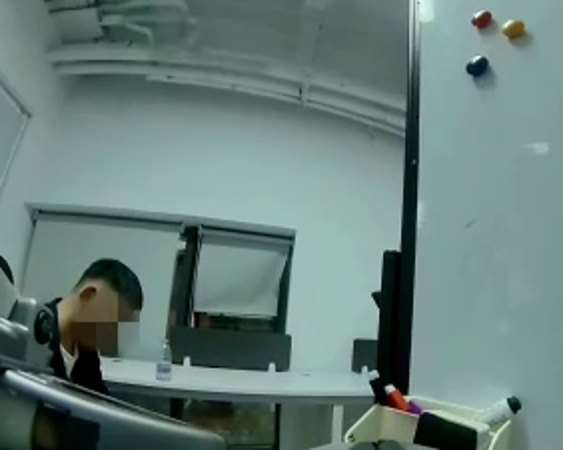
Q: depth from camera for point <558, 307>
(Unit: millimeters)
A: 170mm.
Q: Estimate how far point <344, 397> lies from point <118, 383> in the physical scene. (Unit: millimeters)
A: 1128mm.
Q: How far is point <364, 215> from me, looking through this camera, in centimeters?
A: 234cm.
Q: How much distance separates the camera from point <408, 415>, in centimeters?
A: 21cm.
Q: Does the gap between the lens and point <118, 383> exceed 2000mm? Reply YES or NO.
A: NO.
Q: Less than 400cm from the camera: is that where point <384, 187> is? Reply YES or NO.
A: YES.
